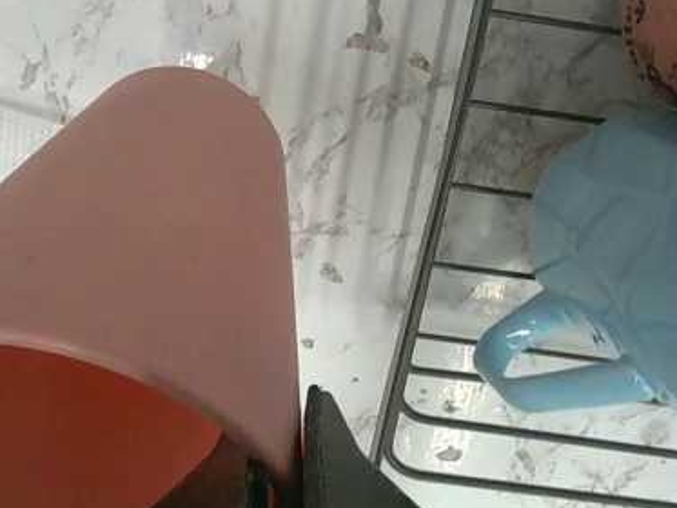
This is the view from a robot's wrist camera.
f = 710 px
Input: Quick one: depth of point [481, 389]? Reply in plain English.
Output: The depth of point [481, 389] is 31.7 cm.
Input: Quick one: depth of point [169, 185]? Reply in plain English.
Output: The depth of point [169, 185] is 13.1 cm.
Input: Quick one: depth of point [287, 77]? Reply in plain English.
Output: The depth of point [287, 77] is 27.8 cm.
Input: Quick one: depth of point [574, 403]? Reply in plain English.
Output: The depth of point [574, 403] is 21.5 cm.
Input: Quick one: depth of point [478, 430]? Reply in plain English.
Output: The depth of point [478, 430] is 32.3 cm.
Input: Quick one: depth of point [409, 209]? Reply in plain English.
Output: The depth of point [409, 209] is 29.3 cm.
